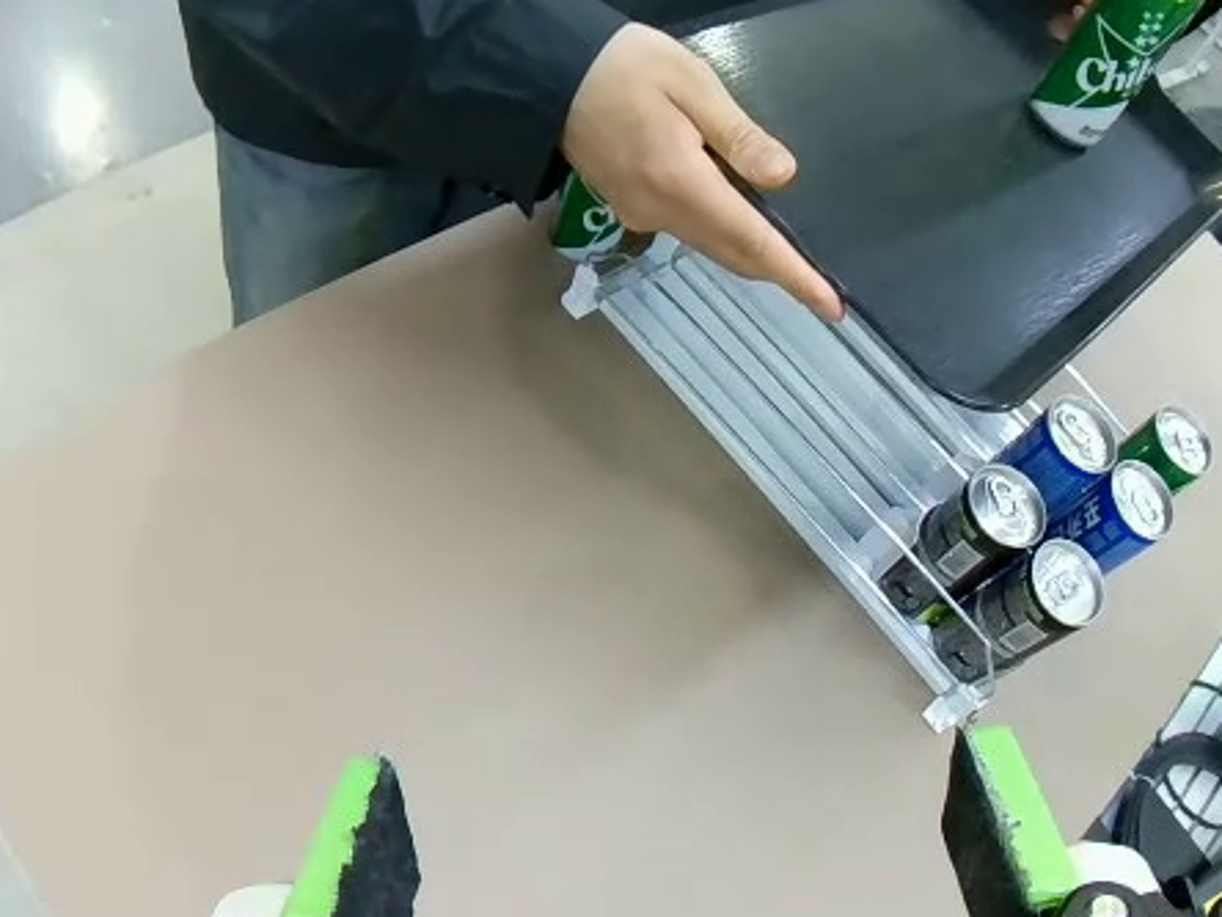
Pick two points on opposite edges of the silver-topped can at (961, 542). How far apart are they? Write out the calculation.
Physical span ≈ 4.8 cm
Opposite edges: (934, 509), (987, 573)
Apparent span = sqrt((987 - 934)^2 + (573 - 509)^2) = 83 px
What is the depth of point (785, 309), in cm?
71.1
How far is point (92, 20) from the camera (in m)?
1.885
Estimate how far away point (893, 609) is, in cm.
61.5
